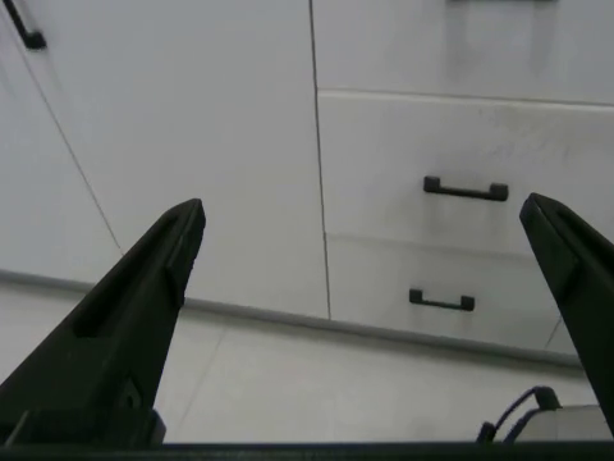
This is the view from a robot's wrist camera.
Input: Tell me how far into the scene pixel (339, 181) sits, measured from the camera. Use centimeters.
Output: About 56.2 centimeters.
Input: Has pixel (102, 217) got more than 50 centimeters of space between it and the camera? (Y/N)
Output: Y.
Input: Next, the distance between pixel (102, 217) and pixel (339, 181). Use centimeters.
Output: About 43.6 centimeters.
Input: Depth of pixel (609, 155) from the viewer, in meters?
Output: About 0.445 meters.
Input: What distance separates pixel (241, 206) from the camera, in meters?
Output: About 0.641 meters.
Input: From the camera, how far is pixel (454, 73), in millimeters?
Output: About 440 millimeters.
